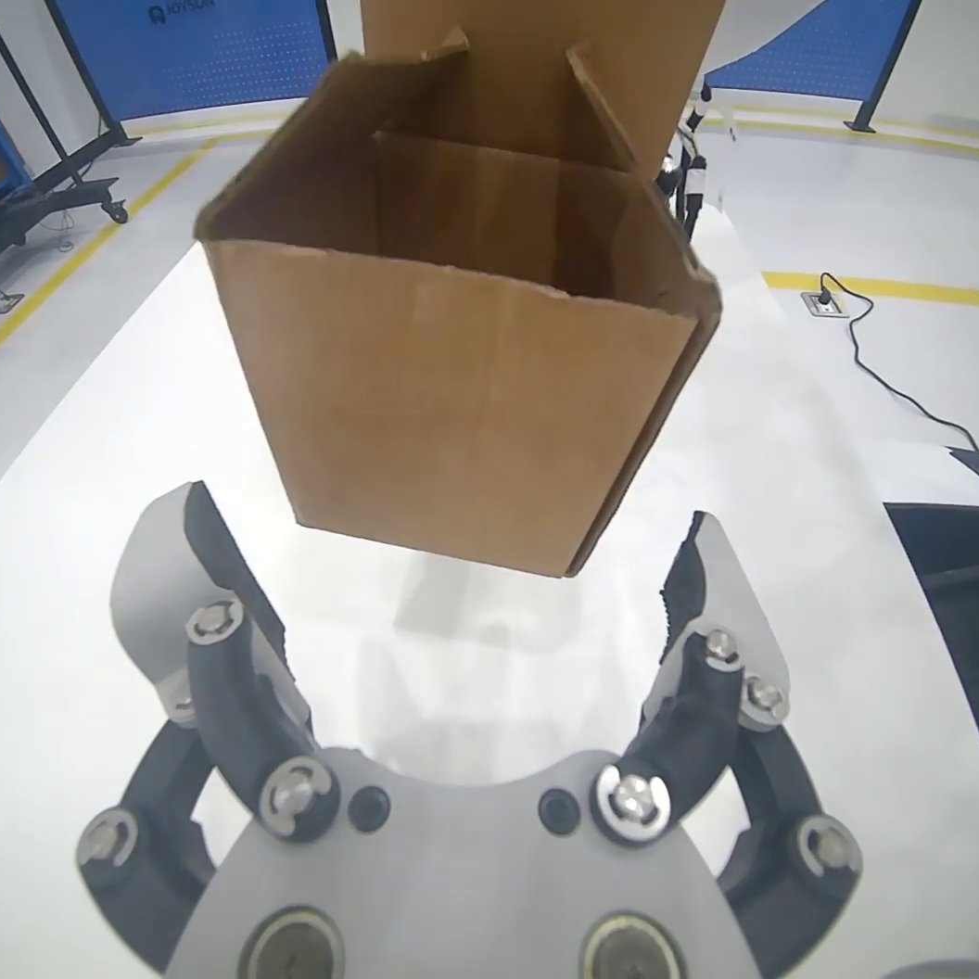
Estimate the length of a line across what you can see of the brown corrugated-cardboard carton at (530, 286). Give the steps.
Physical size ≈ 8.3 cm
Edge pixels: (217, 285), (715, 288)
Apparent size = sqrt((715 - 217)^2 + (288 - 285)^2) = 498 px
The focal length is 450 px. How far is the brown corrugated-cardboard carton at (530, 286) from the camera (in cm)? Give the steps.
Depth = focal length * physical size / apparent size = 450 * 8.3 / 498 = 7.5 cm
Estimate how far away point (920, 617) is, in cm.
22.8
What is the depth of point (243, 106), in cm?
251.2
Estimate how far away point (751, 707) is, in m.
0.07
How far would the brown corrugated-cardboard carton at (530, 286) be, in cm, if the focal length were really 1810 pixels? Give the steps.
Depth = focal length * physical size / apparent size = 1810 * 8.3 / 498 = 30.2 cm
